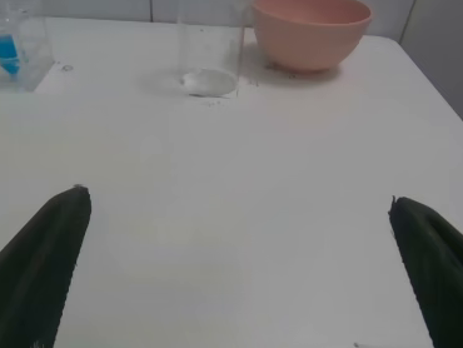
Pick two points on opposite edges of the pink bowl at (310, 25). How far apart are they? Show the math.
True span: about 12.4 cm
Opposite edges: (255, 33), (363, 33)
Span in the image = 363 - 255 = 108 px
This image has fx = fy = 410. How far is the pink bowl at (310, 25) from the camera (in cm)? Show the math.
Depth = focal length * true span / span in the image = 410 * 12.4 / 108 = 47.1 cm
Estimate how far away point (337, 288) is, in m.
0.272
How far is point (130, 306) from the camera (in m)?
0.255
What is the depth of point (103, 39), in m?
0.583
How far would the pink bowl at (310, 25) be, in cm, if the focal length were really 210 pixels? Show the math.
Depth = focal length * true span / span in the image = 210 * 12.4 / 108 = 24.1 cm
